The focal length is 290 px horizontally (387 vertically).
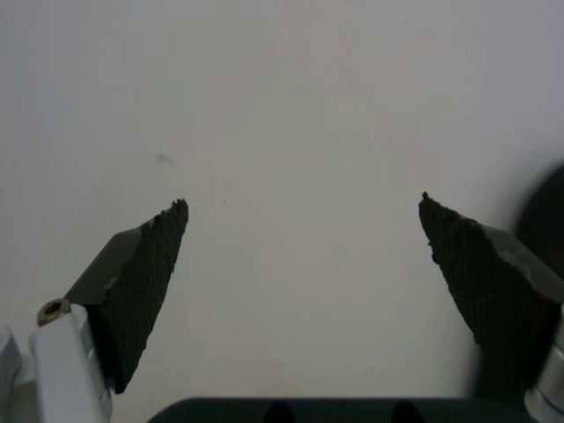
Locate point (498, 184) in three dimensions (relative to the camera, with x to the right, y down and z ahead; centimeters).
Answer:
(34.3, -3.4, 45.2)

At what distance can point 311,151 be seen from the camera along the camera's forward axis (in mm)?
437

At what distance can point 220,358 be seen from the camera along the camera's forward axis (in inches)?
17.29

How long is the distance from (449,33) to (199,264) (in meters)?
0.468

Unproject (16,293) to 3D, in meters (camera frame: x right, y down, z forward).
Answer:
(-0.392, 0.090, 0.425)

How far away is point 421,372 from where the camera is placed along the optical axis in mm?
455

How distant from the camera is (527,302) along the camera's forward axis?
77 millimetres

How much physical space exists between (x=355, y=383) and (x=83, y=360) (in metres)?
0.456

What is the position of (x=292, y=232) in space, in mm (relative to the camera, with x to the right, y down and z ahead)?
(17, 23, 439)

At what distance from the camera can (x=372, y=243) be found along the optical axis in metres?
0.445

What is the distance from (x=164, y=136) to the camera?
428 mm

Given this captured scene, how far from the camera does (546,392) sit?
7.3cm

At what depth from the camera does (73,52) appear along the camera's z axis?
0.419m

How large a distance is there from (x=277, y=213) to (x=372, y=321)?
19.5 cm

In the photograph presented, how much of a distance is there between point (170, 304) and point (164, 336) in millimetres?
38

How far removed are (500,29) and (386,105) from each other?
202 mm

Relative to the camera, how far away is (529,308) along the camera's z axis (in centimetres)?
7.6

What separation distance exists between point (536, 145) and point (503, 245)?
0.502 meters
